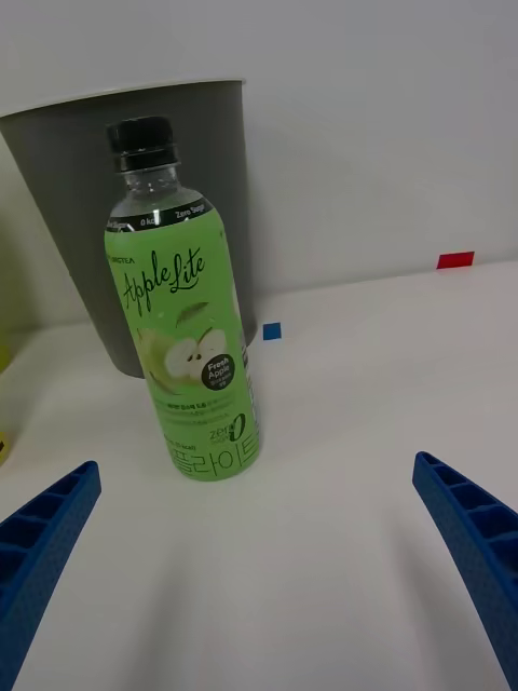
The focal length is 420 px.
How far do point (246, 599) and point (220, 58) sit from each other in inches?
18.46

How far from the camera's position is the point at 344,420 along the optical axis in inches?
12.03

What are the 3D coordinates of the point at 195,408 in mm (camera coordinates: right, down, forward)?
(-35, 35, 240)

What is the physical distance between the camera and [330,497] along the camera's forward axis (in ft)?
0.81

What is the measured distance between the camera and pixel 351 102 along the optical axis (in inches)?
17.52

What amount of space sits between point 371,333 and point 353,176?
194 millimetres

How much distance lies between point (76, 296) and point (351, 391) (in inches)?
14.97

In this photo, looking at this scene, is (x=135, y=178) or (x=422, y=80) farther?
(x=422, y=80)

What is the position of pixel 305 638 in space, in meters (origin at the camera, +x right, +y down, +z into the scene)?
(0.021, 0.127, 0.182)

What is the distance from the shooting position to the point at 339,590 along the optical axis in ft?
0.65

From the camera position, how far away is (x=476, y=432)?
0.905ft

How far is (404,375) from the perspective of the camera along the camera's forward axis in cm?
34.4

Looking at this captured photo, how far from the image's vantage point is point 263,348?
419 mm

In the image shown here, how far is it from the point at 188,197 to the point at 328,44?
0.33m

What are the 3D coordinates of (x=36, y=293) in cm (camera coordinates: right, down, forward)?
(-28.1, -6.8, 53.5)

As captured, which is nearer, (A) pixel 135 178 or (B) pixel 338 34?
(A) pixel 135 178

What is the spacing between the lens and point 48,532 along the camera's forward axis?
0.11 m

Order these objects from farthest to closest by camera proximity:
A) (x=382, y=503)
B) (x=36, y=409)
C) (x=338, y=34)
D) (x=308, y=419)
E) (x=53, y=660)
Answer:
(x=338, y=34)
(x=36, y=409)
(x=308, y=419)
(x=382, y=503)
(x=53, y=660)

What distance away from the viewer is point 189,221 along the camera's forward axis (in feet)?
0.66

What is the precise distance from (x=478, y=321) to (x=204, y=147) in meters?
0.30

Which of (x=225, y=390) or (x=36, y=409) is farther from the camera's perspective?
(x=36, y=409)

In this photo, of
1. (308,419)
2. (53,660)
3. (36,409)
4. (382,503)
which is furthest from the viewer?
(36,409)

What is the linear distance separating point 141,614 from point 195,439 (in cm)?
9.1
